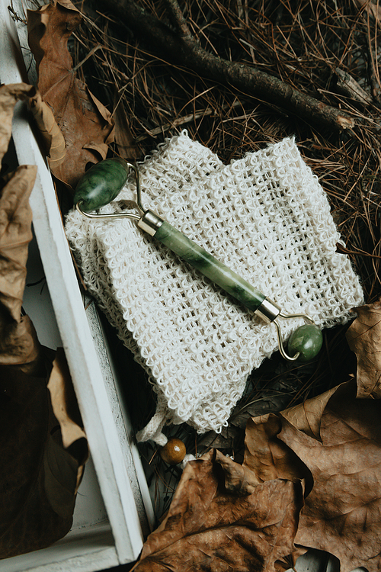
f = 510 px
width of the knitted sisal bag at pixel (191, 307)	14.2 centimeters.
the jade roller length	14.1 centimeters.
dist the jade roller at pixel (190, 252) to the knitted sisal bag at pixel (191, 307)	2.8 centimeters.
